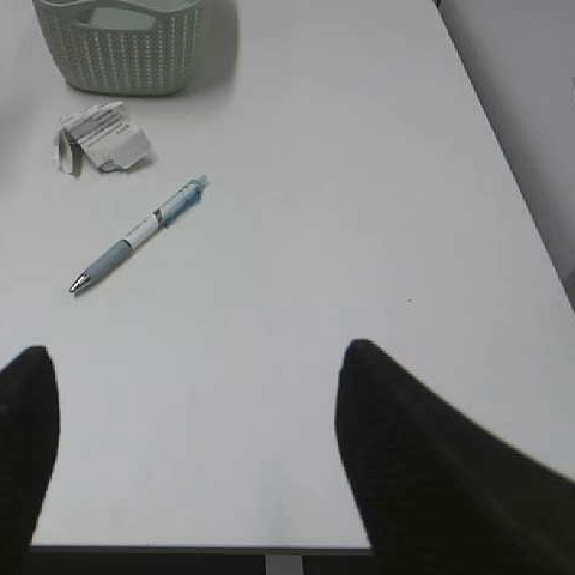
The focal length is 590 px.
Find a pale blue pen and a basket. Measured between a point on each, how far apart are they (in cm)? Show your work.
Pale blue pen: at (187, 197), depth ~ 44.8 cm
Basket: at (113, 47), depth ~ 48.2 cm
Difference in the image plane ~ 14.0 cm
Depth difference = 48.2 - 44.8 = 3.4 cm
Distance = sqrt(difference in the image plane**2 + depth difference**2) = sqrt(14.0**2 + 3.4**2) = 14.4 cm
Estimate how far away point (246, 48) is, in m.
0.585
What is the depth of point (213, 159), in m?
0.485
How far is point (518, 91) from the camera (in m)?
0.532
